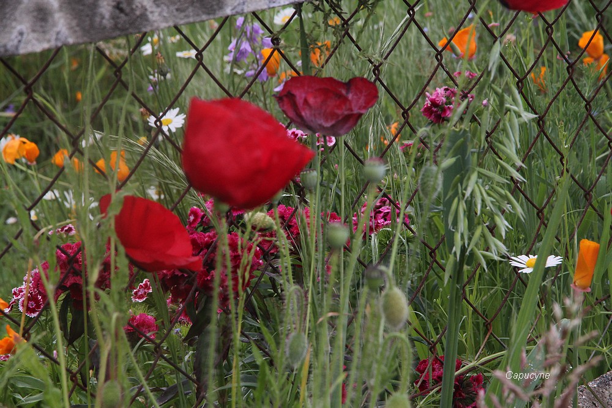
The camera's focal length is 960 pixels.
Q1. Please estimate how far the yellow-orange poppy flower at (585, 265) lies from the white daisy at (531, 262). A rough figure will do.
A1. 7 cm

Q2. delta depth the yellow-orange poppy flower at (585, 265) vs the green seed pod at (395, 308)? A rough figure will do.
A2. 21 cm

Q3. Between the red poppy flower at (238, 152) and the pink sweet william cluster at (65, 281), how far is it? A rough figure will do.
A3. 25 cm

